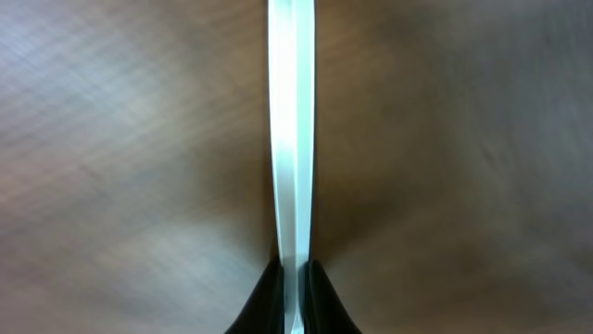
(1) What is the distance between the camera and pixel (435, 276)?
Options: 4.8 centimeters | 10.5 centimeters | 7.1 centimeters | 15.5 centimeters
Solution: 10.5 centimeters
(2) What is the distance between the camera and pixel (80, 152)?
Options: 7.6 centimeters | 4.6 centimeters | 12.6 centimeters | 2.8 centimeters
Solution: 7.6 centimeters
(3) What is the distance between the camera and pixel (30, 213)?
Options: 3.8 centimeters | 8.1 centimeters
Solution: 8.1 centimeters
(4) What is the distance between the camera and pixel (76, 271)?
Options: 9.0 centimeters | 13.9 centimeters
Solution: 9.0 centimeters
(5) What is the distance between the camera and pixel (431, 88)?
Options: 7.9 centimeters | 12.8 centimeters | 4.8 centimeters
Solution: 7.9 centimeters
